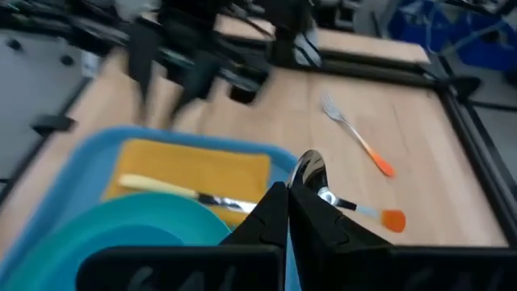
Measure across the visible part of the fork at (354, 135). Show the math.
Real size ≈ 19.9 cm
Opposite edges: (321, 97), (390, 176)
Size in the image = √((390 − 321)² + (176 − 97)²) = 105 px
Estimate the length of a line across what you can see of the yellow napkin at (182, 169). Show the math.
Real size ≈ 22.4 cm
Opposite edges: (115, 169), (268, 171)
Size in the image = √((268 − 115)² + (171 − 169)²) = 153 px
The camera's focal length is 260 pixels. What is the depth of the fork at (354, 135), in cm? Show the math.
Distance = focal length × real size ÷ size in the image = 260 × 19.9 ÷ 105 = 49.3 cm
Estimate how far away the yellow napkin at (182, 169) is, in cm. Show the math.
Distance = focal length × real size ÷ size in the image = 260 × 22.4 ÷ 153 = 38.1 cm
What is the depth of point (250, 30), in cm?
62.0
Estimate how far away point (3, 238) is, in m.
0.318
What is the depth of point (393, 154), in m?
0.464
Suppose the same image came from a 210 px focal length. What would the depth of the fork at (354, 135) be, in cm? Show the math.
Distance = focal length × real size ÷ size in the image = 210 × 19.9 ÷ 105 = 39.8 cm
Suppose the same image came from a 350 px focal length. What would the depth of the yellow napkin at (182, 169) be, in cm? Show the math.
Distance = focal length × real size ÷ size in the image = 350 × 22.4 ÷ 153 = 51.2 cm
